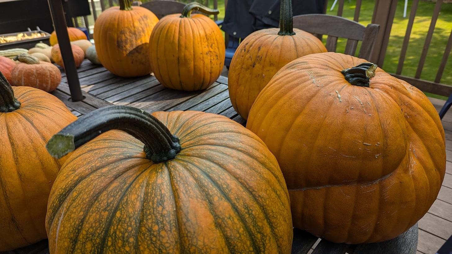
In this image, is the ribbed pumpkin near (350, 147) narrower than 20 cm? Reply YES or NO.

NO

